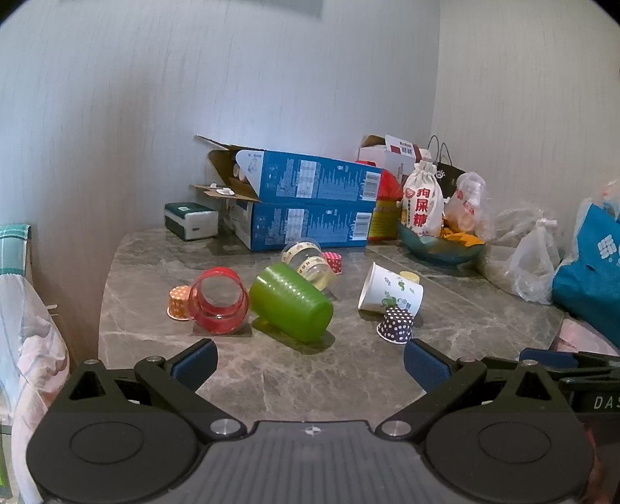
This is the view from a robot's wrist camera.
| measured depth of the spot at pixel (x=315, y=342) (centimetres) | 34 |
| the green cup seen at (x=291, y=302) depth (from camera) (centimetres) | 32 |
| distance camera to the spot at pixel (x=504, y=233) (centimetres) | 65 |
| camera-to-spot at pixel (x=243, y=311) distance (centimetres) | 33 |
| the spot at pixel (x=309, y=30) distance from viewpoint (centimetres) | 67 |
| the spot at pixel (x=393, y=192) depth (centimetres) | 76 |
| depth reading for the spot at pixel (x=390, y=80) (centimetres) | 89 |
